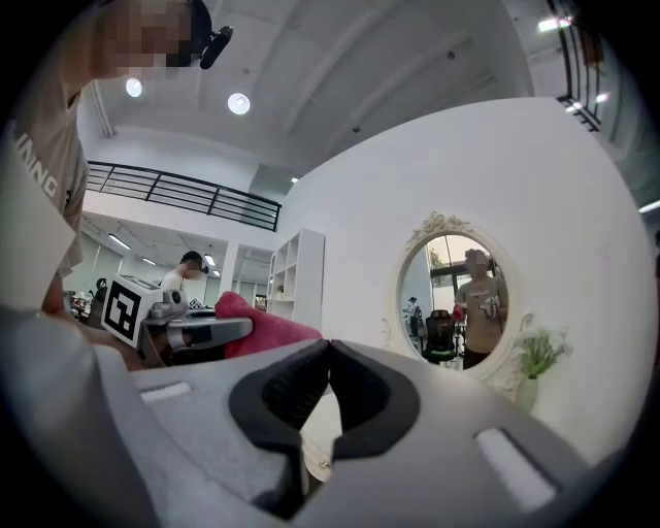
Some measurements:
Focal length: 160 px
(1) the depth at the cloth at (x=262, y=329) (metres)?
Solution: 0.19m
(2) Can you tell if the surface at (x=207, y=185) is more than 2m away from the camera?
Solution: yes
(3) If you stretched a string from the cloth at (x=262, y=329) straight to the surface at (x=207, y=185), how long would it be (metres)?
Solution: 4.28m
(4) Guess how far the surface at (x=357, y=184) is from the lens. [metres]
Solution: 1.27m
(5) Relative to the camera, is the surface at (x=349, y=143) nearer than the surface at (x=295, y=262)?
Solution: no
